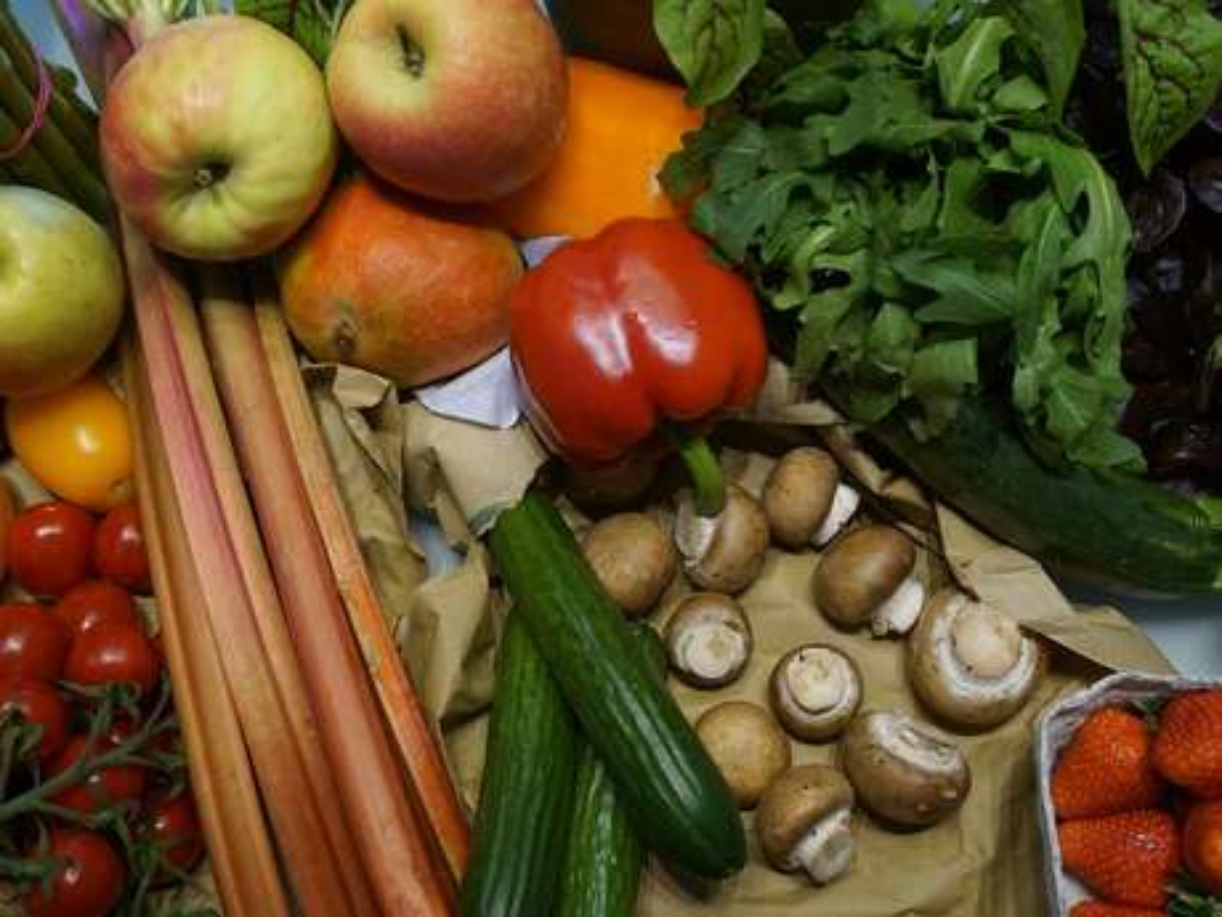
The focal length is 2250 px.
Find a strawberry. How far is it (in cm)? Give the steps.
Location: (1125, 854)
Edge pixels: (1061, 843), (1178, 865)
Apparent size = sqrt((1178 - 1061)^2 + (865 - 843)^2) = 119 px
Actual size: about 4.0 cm
Depth = focal length * actual size / apparent size = 2250 * 4.0 / 119 = 75.6 cm
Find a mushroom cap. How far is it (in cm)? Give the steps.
Location: (973, 663)
Edge pixels: (923, 617), (1024, 705)
Apparent size = sqrt((1024 - 923)^2 + (705 - 617)^2) = 134 px
Actual size: about 4.6 cm
Depth = focal length * actual size / apparent size = 2250 * 4.6 / 134 = 77.2 cm
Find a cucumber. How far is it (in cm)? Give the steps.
Location: (617, 695)
Edge pixels: (511, 509), (723, 875)
Apparent size = sqrt((723 - 511)^2 + (875 - 509)^2) = 423 px
Actual size: about 14.1 cm
Depth = focal length * actual size / apparent size = 2250 * 14.1 / 423 = 75.0 cm
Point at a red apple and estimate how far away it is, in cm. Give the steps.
Location: (219, 139)
Edge pixels: (208, 259), (229, 17)
Apparent size = sqrt((229 - 208)^2 + (259 - 17)^2) = 243 px
Actual size: about 8.0 cm
Depth = focal length * actual size / apparent size = 2250 * 8.0 / 243 = 74.1 cm
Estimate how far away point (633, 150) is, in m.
0.808
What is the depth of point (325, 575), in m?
0.781
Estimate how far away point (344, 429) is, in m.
0.808
